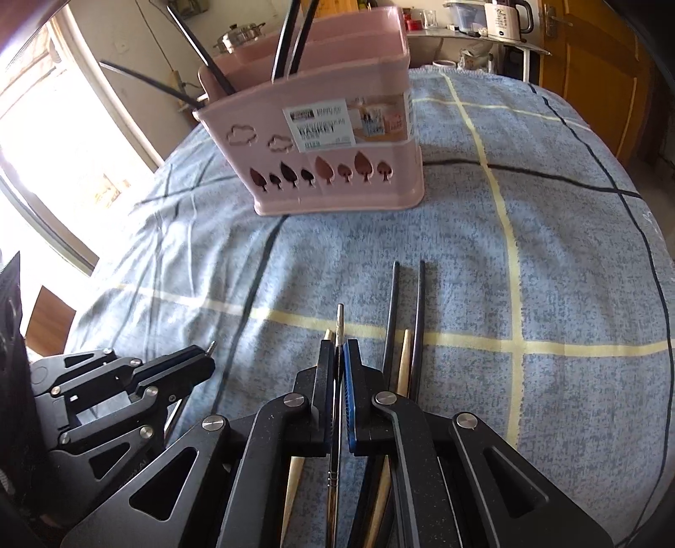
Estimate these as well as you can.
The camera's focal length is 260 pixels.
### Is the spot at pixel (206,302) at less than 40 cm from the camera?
yes

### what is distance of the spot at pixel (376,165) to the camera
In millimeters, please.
158 mm

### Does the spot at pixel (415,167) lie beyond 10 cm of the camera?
yes

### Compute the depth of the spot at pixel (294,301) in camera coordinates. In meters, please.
0.162 m

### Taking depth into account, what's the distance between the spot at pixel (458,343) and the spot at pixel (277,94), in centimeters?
17.0 cm

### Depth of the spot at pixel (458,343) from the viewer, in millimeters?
122 mm

